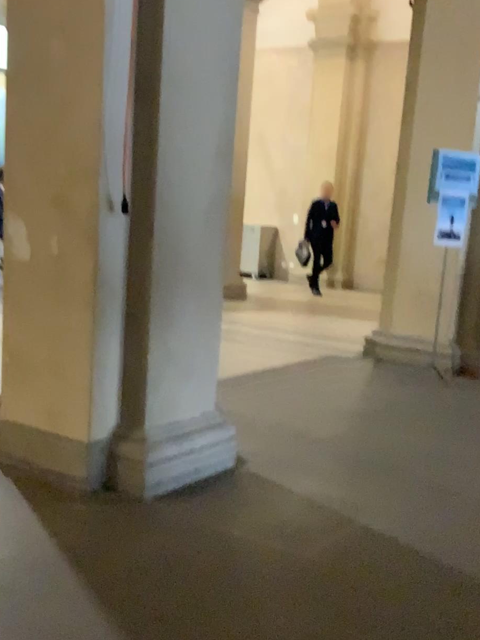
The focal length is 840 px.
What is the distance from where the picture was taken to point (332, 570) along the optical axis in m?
2.95

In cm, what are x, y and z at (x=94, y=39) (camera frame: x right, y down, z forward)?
(-59, -113, 345)

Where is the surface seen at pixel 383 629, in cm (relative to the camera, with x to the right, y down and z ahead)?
(44, 96, 255)

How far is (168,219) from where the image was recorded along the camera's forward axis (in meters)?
3.67

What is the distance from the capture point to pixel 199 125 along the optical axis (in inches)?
145

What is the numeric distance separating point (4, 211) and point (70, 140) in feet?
1.65

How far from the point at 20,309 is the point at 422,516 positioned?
2.00m

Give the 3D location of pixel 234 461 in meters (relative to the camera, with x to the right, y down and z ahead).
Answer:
(-0.03, 0.71, 4.15)

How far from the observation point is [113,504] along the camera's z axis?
3.48 m

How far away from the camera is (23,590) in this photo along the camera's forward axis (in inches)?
104

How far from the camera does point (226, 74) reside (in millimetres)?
3723

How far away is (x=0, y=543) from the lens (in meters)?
3.00

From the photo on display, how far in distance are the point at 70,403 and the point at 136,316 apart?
0.47 meters

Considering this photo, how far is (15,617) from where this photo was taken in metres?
2.46

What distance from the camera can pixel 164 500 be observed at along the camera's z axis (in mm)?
3585
